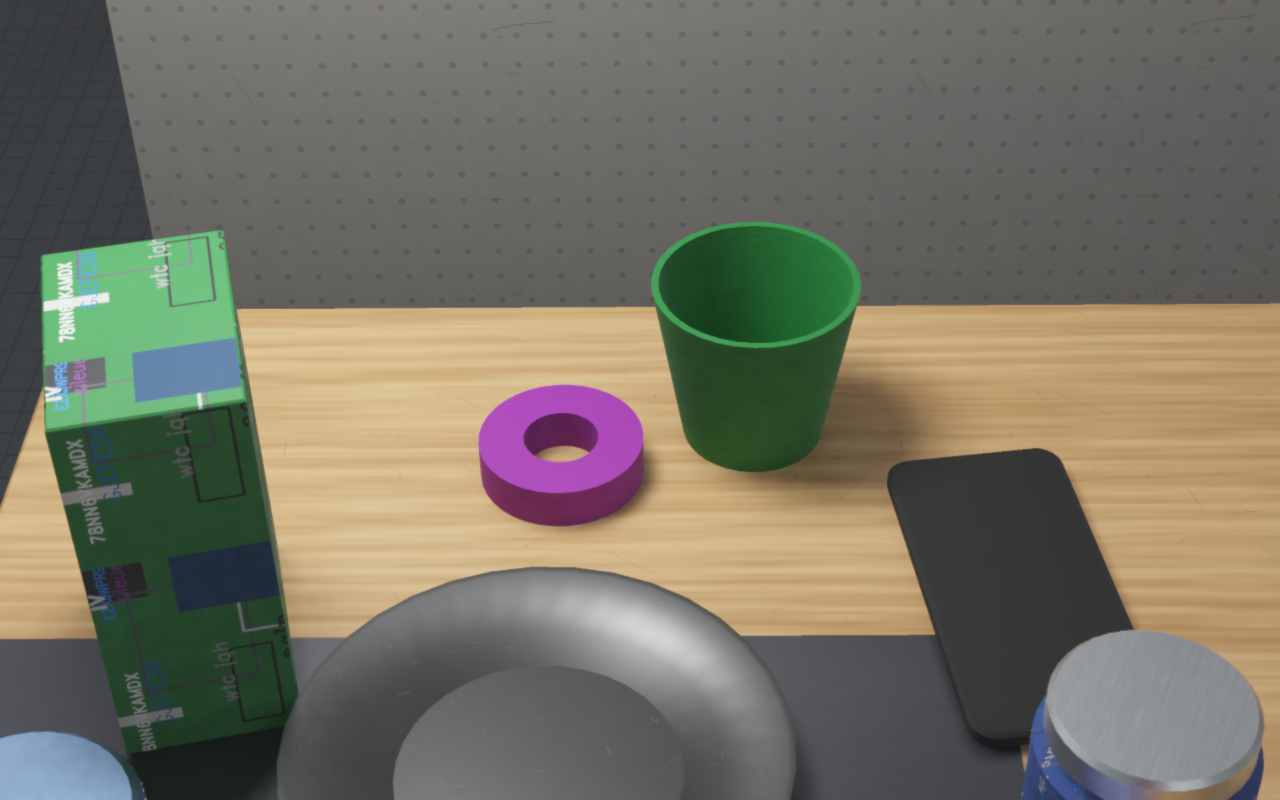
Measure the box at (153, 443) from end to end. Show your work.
Physical size ≈ 18.7 cm
Endpoints: (119, 245), (204, 739)
Apparent size = √((204 − 119)² + (739 − 245)²) = 501 px
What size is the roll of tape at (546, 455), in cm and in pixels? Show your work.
Physical size ≈ 6.9 cm
Endpoints: (479, 455), (643, 455)
Apparent size = 643 − 479 = 164 px
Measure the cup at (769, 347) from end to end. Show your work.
Physical size ≈ 10.6 cm
Endpoints: (741, 222), (795, 462)
Apparent size = √((795 − 741)² + (462 − 222)²) = 246 px
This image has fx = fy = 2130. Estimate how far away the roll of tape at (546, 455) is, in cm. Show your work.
Distance from the camera = focal length × physical size / apparent size = 2130 × 6.9 / 164 = 89.6 cm
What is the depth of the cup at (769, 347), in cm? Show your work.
Distance from the camera = focal length × physical size / apparent size = 2130 × 10.6 / 246 = 91.8 cm
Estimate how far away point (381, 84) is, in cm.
114.9
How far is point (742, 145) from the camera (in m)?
1.172
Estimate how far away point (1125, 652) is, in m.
0.695
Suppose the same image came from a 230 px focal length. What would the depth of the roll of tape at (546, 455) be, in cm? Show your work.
Distance from the camera = focal length × physical size / apparent size = 230 × 6.9 / 164 = 9.7 cm
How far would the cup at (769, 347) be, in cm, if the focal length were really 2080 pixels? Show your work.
Distance from the camera = focal length × physical size / apparent size = 2080 × 10.6 / 246 = 89.6 cm
